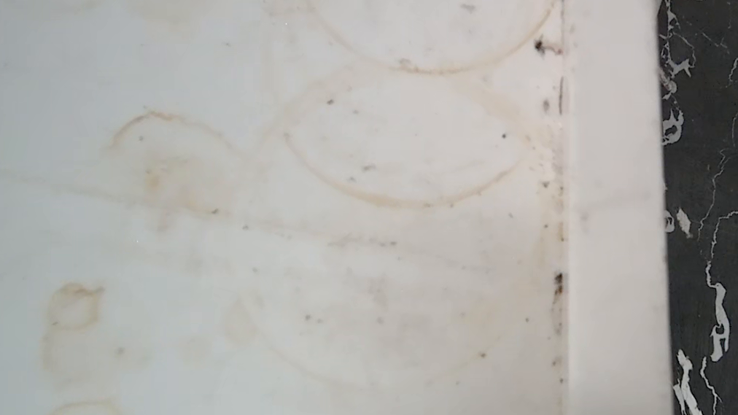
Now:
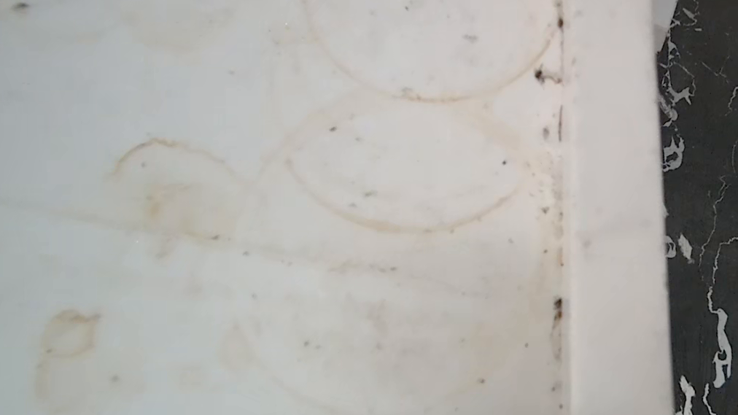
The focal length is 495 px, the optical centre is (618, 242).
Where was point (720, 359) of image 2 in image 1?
[717, 333]
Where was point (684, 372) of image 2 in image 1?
[681, 346]
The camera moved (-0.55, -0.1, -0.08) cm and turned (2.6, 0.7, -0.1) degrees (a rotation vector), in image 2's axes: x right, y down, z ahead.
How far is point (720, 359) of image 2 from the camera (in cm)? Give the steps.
Same point in image 1: (717, 333)
Lens distortion: small, but non-square pixels can throw off triangulation
Estimated depth: about 35.3 cm
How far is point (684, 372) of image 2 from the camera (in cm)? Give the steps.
Same point in image 1: (681, 346)
Lens distortion: small, but non-square pixels can throw off triangulation
Estimated depth: about 34.7 cm
